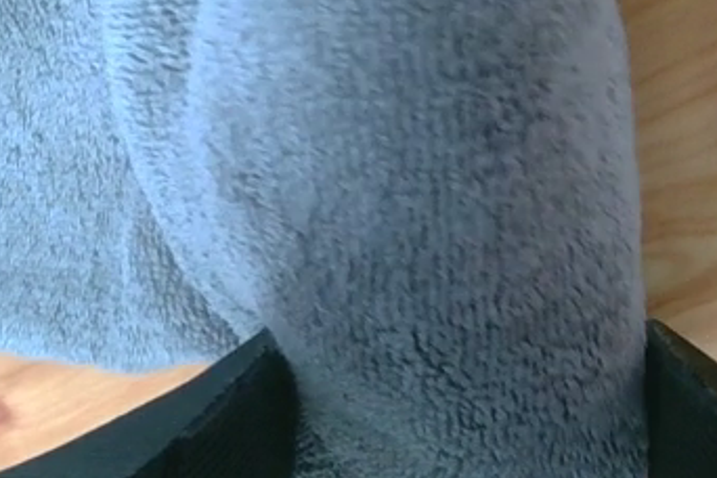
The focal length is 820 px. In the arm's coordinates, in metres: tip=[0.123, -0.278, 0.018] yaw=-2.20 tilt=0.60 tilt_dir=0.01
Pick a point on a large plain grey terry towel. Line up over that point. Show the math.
Large plain grey terry towel: pixel (204, 36)
Spot straight below the gripper: (471, 349)
Offset right in the image ~ -0.030 m
Offset up in the image ~ 0.058 m
Image right, in the arm's axes = (cos(yaw), sin(yaw)) = (cos(-2.20), sin(-2.20)) = (-0.589, -0.808)
Image up, in the arm's axes = (-sin(yaw), cos(yaw)) = (0.808, -0.589)
Move = offset right * image right + offset up * image up = -0.030 * (-0.589, -0.808) + 0.058 * (0.808, -0.589) = (0.065, -0.010) m
Target = tip + move = (0.123, -0.278) + (0.065, -0.010) = (0.188, -0.288) m
Length of the move = sqrt(0.065**2 + (-0.010)**2) = 0.066 m
Lined up before moving (within 0.02 m)? 0.066 >= 0.02, so no
